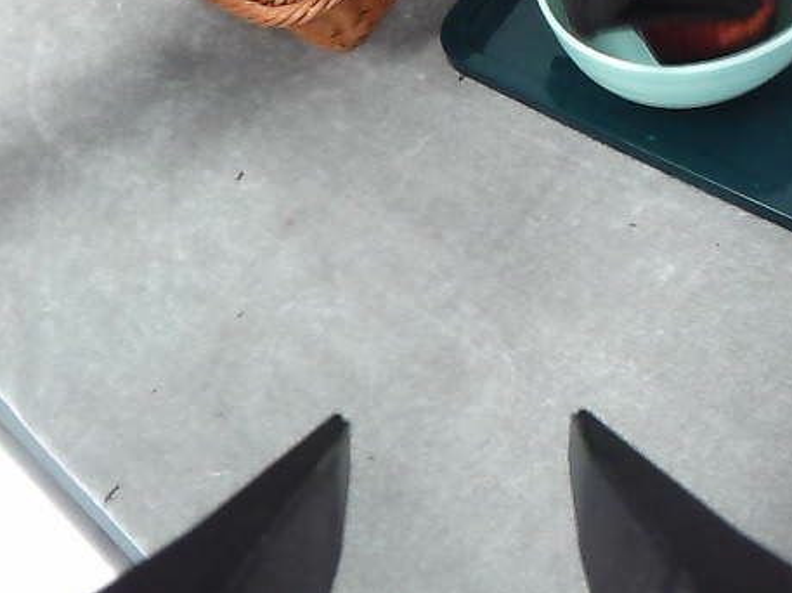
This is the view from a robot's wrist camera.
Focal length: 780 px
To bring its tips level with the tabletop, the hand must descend 7.0 inches.
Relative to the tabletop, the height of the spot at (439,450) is 0.0 inches.
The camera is 11.7 inches above the tabletop.
